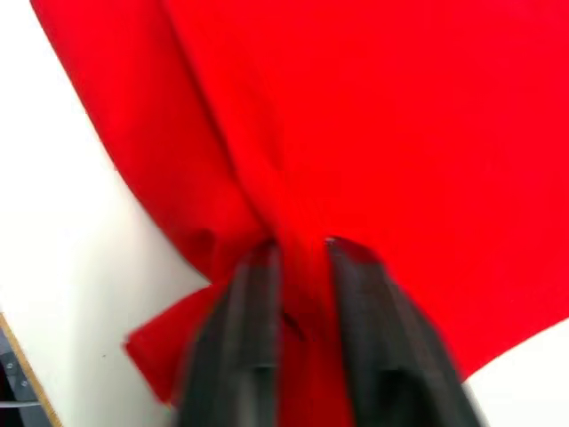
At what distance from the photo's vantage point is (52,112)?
0.124 m

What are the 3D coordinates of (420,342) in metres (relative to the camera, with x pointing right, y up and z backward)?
(0.025, -0.024, -0.063)

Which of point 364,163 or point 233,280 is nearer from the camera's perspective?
point 233,280

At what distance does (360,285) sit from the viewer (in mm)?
72

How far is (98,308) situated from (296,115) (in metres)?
0.084

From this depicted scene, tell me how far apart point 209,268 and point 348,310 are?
0.145 ft

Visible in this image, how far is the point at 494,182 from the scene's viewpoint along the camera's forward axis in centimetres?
11.4

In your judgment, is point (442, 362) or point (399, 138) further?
point (399, 138)

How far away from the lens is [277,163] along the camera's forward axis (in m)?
0.105

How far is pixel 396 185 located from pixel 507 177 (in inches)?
1.54

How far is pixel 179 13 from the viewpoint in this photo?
0.378ft

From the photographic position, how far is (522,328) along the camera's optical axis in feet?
0.329

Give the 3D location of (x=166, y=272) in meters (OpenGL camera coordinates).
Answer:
(-0.035, -0.019, -0.104)

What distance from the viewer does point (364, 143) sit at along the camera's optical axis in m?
0.112

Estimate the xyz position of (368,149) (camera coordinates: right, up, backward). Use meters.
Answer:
(0.026, 0.019, -0.111)

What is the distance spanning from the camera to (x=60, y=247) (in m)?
0.110

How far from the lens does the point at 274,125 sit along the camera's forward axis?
0.355 feet

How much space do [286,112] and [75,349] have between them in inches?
3.71

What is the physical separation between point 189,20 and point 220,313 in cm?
9.6

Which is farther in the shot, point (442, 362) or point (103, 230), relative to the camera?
point (103, 230)

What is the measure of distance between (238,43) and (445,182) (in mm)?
81
